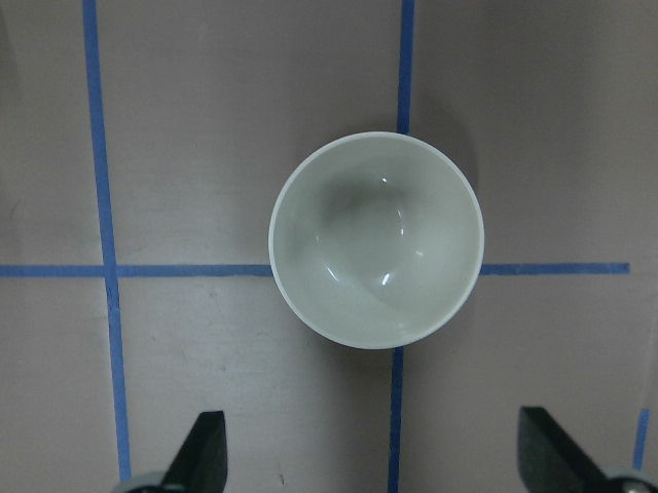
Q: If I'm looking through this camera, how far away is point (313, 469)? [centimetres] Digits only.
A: 44.0
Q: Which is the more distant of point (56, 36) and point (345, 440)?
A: point (345, 440)
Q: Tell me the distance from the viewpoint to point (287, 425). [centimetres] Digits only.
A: 43.0
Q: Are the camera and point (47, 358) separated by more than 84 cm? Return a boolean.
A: False
